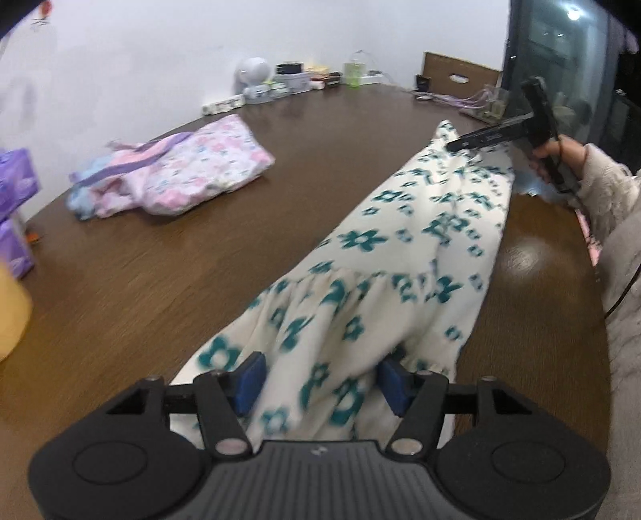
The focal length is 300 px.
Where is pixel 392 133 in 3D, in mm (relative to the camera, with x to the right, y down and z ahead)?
(131, -284, 479)

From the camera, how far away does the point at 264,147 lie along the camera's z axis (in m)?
0.42

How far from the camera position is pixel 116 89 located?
38.0cm

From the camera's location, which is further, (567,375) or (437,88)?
(437,88)

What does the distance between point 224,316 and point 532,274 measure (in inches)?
11.03

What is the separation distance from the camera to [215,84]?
57.7 cm

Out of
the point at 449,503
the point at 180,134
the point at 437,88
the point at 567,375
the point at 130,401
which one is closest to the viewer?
the point at 449,503

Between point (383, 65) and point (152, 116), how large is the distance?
1152 mm

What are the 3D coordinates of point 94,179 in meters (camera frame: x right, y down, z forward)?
(-0.278, -0.136, 0.270)

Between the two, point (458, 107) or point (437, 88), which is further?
point (437, 88)

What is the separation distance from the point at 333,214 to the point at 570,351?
258mm

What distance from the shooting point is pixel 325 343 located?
0.14m

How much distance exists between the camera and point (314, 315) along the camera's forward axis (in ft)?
0.48

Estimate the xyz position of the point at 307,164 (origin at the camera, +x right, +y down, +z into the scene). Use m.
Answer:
(-0.016, -0.167, 0.372)

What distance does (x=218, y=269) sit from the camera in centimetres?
23.7

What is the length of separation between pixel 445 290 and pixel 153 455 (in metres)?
0.20

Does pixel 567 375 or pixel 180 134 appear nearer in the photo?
pixel 567 375

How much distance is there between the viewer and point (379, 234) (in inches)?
8.54

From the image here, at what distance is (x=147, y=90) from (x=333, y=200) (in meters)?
0.51

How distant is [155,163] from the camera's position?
28.9 cm

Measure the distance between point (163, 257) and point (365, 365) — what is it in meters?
0.21

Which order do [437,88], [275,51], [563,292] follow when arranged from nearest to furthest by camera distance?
[563,292], [275,51], [437,88]

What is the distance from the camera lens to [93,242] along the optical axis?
26.7cm
